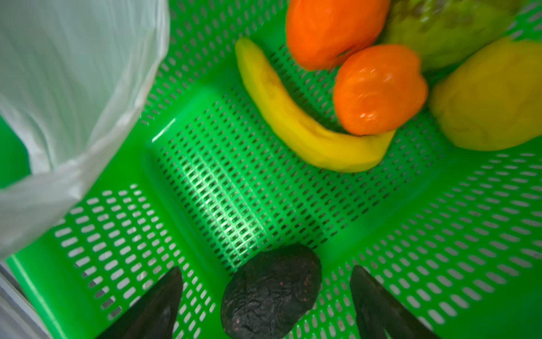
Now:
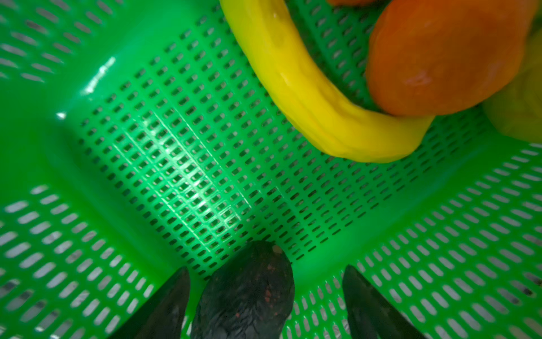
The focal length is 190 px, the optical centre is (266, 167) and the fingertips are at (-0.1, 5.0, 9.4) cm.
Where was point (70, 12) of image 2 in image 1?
[169, 88]
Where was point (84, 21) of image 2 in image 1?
[174, 92]
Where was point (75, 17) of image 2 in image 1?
[171, 91]
